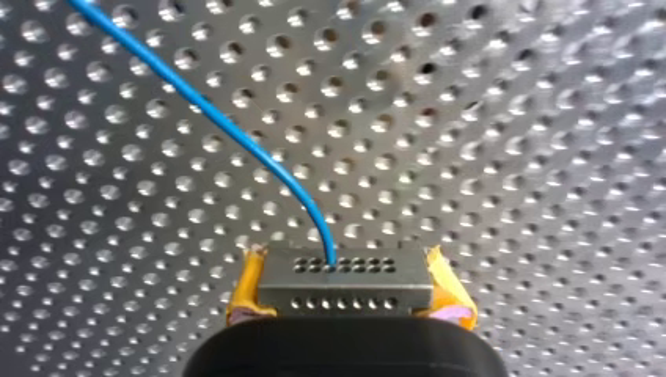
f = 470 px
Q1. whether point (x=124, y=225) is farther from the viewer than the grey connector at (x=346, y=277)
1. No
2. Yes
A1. 2.

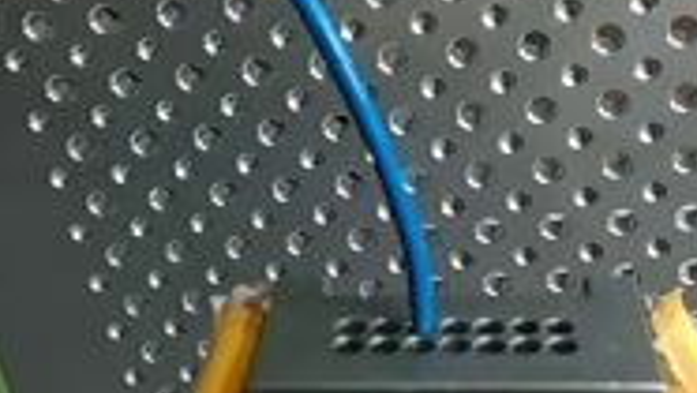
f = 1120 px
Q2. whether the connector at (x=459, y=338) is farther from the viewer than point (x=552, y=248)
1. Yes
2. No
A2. 2.

